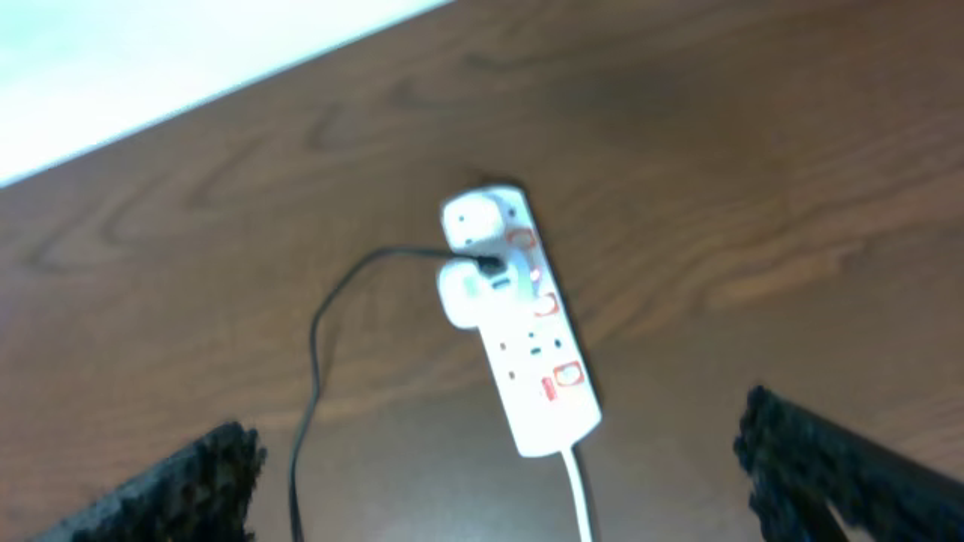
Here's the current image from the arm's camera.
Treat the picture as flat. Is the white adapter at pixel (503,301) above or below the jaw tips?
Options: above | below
above
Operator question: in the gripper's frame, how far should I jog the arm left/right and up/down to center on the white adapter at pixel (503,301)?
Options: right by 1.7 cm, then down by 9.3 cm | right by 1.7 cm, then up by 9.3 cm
right by 1.7 cm, then down by 9.3 cm
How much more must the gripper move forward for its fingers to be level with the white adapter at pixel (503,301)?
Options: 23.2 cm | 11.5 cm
23.2 cm
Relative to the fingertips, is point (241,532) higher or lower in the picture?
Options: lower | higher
lower
